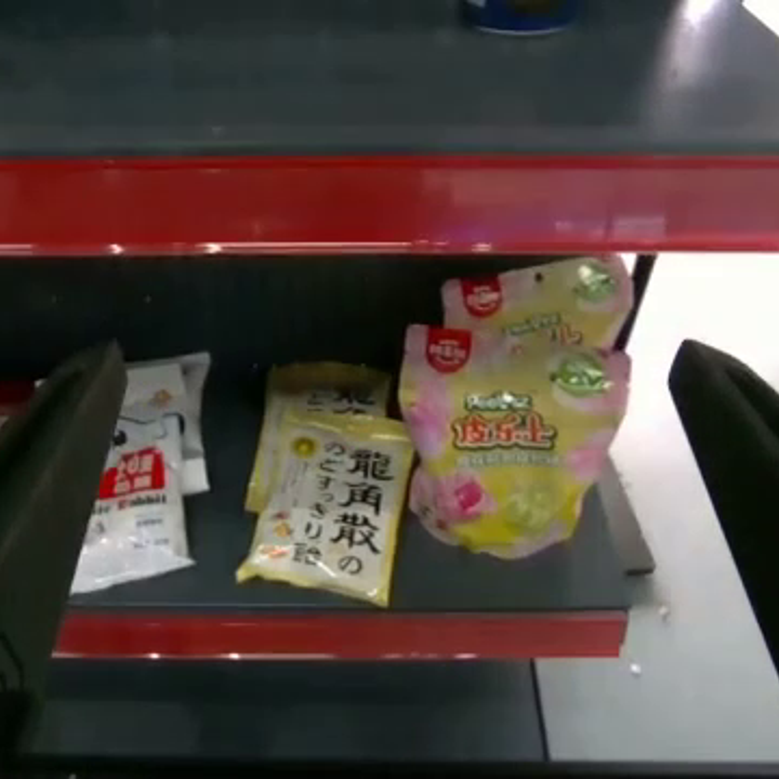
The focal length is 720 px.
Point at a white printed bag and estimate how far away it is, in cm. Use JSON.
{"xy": [342, 509], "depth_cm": 64.8}
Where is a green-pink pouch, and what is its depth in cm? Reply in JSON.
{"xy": [518, 433], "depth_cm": 56.7}
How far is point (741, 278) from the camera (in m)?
1.727
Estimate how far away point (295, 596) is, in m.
0.610
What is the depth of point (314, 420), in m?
0.719
